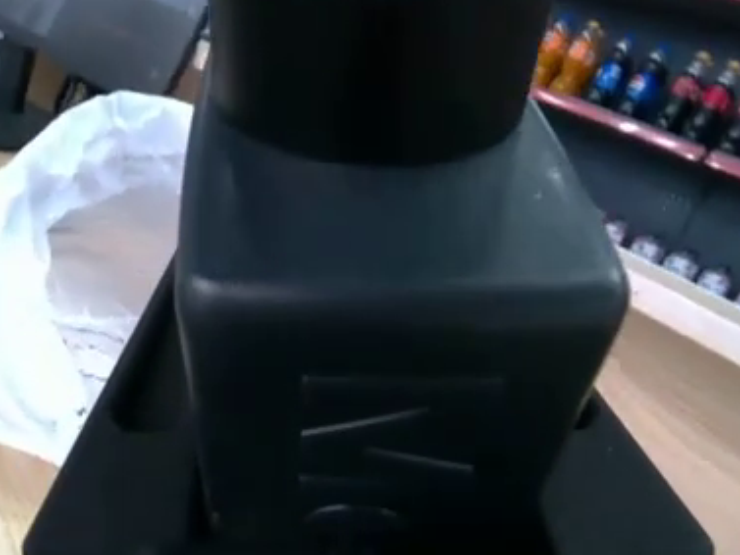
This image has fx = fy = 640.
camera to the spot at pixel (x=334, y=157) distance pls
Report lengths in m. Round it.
~0.06 meters.
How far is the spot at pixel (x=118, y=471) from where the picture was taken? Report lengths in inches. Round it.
~3 inches.
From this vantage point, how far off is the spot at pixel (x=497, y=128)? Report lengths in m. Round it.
~0.06 meters.
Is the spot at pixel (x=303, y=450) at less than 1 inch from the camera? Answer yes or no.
No.
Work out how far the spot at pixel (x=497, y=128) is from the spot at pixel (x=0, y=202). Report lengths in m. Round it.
~0.37 meters.
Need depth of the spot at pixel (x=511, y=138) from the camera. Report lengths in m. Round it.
~0.07 meters.
